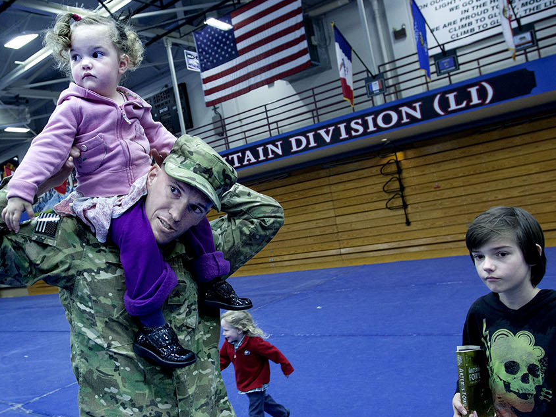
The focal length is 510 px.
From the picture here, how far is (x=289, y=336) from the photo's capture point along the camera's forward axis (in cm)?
753

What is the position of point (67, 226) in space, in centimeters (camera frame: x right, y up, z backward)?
(-59, -5, -137)

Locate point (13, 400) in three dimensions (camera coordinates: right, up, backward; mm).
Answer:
(-3339, -2427, -5858)

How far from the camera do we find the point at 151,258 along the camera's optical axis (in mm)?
1277

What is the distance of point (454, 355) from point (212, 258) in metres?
5.09

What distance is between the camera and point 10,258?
1.32 metres

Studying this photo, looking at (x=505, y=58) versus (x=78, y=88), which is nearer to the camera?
(x=78, y=88)

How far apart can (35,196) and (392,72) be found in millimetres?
15395

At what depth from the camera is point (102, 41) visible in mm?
1558

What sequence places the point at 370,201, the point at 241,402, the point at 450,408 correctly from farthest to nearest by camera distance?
the point at 370,201 → the point at 241,402 → the point at 450,408

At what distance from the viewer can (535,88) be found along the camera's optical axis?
11659 millimetres

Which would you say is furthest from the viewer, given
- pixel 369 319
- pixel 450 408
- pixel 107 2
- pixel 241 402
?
pixel 107 2

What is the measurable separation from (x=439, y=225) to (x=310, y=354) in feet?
29.8

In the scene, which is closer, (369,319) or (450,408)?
(450,408)

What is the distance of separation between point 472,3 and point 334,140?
476 cm

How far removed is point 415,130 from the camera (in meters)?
14.4

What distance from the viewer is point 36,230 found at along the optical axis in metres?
1.34

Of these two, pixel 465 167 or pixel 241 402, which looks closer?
pixel 241 402

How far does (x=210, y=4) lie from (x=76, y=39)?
51.1 feet

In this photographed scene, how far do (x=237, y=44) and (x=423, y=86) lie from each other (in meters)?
5.18

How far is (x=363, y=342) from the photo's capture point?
21.7 ft

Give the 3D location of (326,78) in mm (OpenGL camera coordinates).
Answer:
(1366, 4014, -17035)

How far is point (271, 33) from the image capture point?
43.5ft
